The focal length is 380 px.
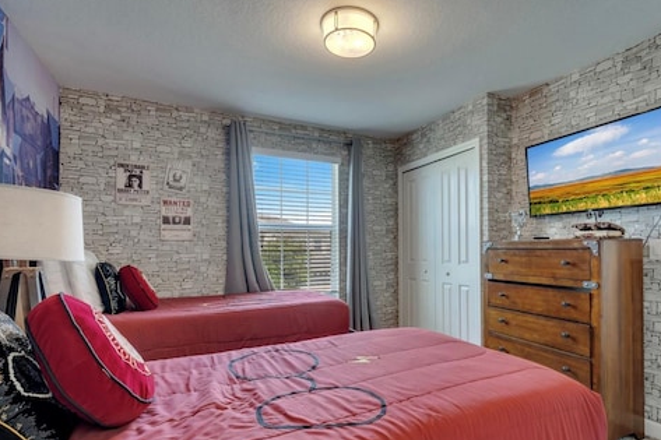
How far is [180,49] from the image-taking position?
2.75 meters

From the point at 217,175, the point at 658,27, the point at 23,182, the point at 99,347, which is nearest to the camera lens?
the point at 99,347

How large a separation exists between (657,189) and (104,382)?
2917 mm

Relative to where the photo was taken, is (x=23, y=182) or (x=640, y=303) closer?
(x=640, y=303)

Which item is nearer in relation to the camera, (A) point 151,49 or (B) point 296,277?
(A) point 151,49

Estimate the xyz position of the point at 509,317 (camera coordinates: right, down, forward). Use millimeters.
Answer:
(1288, 703, 2518)

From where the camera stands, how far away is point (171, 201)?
3.76 metres

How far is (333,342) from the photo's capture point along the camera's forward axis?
186 centimetres

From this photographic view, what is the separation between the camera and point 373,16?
7.23 feet

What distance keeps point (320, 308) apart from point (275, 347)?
1044 millimetres

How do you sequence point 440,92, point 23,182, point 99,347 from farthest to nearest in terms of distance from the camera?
point 440,92 → point 23,182 → point 99,347

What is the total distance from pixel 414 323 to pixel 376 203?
1.52 meters

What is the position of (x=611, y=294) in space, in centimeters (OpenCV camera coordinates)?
(167, 44, 202)

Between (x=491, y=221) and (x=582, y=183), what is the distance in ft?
2.61

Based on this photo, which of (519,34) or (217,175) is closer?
(519,34)

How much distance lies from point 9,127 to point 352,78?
2.20 metres

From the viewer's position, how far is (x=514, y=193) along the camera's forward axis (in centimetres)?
326

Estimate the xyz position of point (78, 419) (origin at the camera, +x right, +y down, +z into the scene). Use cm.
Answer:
(-70, 57, 111)

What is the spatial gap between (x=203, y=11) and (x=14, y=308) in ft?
6.00

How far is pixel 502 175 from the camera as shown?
3.27 metres

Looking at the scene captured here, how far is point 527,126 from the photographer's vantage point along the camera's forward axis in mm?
3168

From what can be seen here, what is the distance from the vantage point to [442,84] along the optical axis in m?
3.11

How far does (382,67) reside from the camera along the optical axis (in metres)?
2.86
